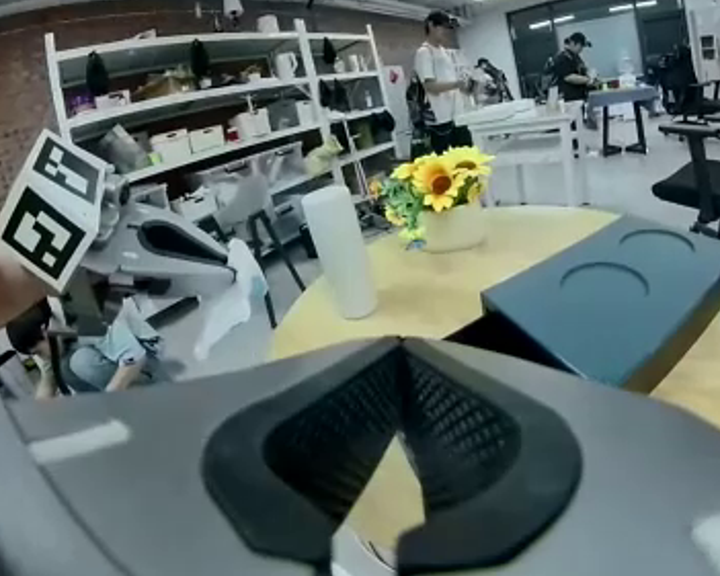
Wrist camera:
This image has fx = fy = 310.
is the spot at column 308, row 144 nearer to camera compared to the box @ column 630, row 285 nope
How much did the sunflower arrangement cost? Can't tell from the photo
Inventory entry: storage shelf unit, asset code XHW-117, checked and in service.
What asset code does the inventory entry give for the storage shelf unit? The asset code given is XHW-117.
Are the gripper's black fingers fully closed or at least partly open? Partly open
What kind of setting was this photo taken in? It was taken indoors, in a cluttered workshop or lab-like room with shelves and tables.
